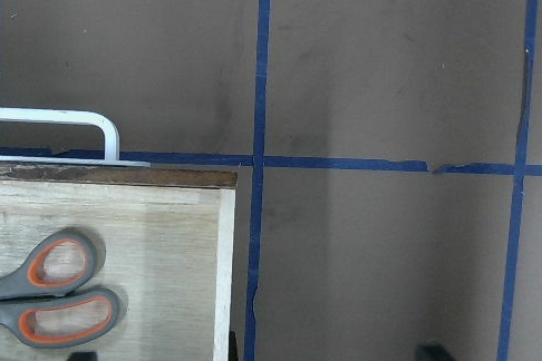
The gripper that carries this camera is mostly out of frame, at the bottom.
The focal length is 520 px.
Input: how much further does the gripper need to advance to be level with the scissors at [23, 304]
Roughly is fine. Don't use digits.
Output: One hundred ninety-four millimetres
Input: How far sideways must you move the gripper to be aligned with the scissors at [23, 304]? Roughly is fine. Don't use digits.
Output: Left: one hundred forty-five millimetres
